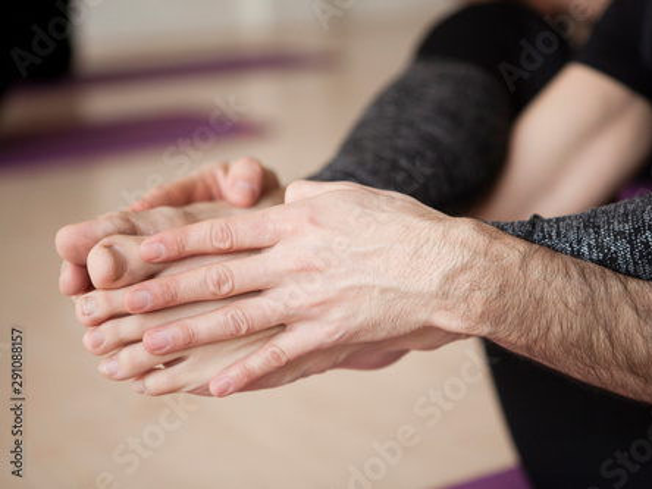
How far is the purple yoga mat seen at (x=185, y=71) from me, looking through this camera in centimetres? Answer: 295 cm or so.
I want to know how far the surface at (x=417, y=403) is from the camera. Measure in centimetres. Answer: 110 cm.
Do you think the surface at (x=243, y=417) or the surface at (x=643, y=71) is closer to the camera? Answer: The surface at (x=643, y=71) is nearer the lens.
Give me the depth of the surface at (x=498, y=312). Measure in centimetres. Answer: Somewhere near 68 cm.
